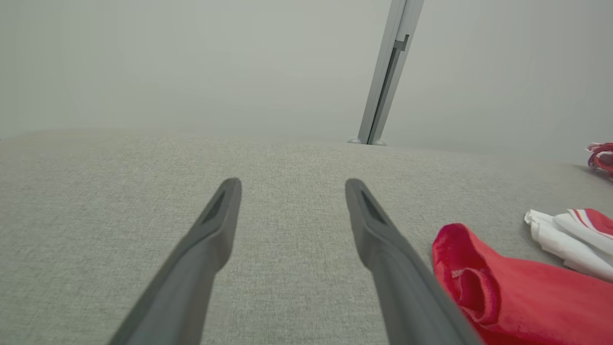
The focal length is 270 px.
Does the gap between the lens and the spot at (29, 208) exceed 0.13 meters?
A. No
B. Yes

B

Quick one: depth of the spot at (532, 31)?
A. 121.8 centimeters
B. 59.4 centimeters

B

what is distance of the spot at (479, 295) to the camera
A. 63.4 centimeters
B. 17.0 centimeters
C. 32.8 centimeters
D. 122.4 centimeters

B

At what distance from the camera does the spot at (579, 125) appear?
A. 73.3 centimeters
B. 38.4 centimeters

A

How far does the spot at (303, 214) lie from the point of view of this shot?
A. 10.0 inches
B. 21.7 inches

A

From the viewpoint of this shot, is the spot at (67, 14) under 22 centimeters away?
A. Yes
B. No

B

